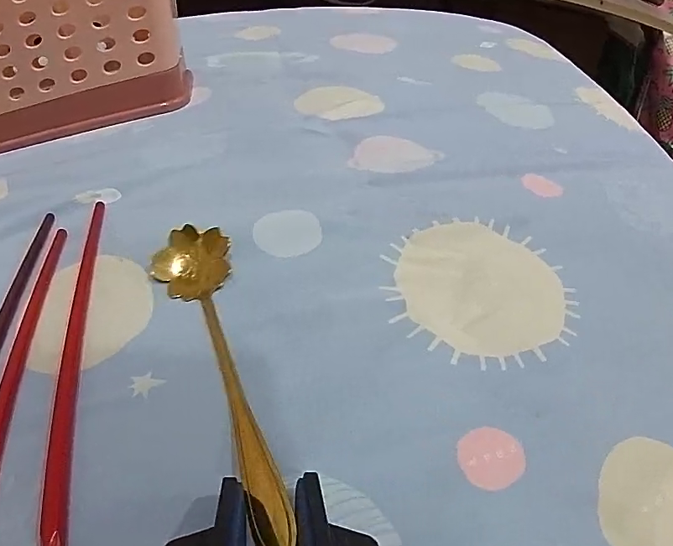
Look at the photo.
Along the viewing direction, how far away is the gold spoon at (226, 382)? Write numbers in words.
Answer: Fourteen centimetres
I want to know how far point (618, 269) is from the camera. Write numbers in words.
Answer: Nineteen centimetres
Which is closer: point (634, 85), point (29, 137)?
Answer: Point (29, 137)
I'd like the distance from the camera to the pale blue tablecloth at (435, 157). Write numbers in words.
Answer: Twenty-three centimetres
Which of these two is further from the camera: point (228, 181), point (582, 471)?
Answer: Point (228, 181)
